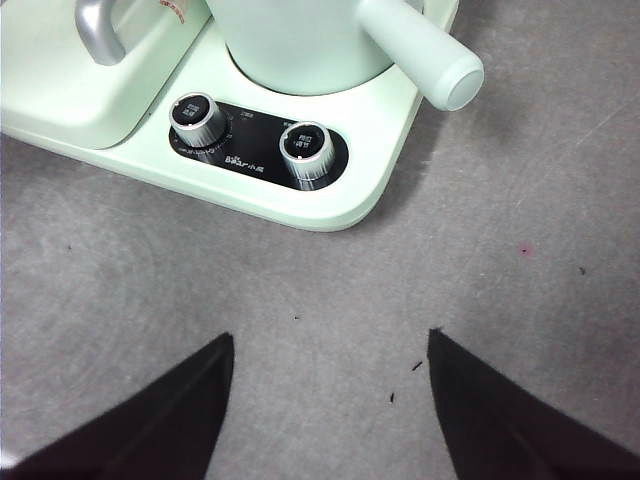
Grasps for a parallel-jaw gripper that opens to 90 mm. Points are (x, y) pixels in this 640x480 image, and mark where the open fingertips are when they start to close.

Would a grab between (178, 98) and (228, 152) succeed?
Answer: Yes

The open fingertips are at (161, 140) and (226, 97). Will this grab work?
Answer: Yes

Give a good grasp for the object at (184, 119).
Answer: [[166, 144], [236, 105]]

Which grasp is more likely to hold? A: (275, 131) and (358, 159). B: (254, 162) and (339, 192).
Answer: A

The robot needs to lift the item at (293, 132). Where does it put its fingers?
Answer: [[270, 167], [348, 143]]

